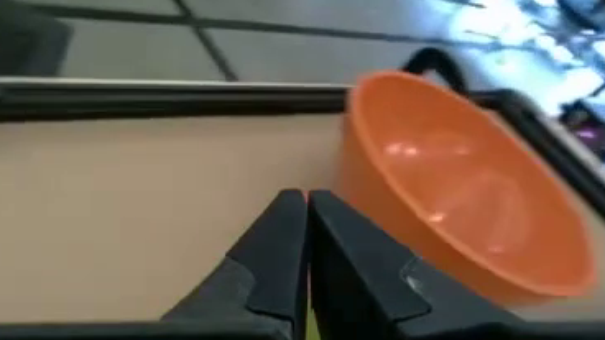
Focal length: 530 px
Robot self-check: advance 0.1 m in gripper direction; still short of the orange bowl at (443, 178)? yes
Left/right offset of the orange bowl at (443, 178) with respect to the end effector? 5.8 in right
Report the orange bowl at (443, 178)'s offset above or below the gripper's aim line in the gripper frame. 5.7 in down
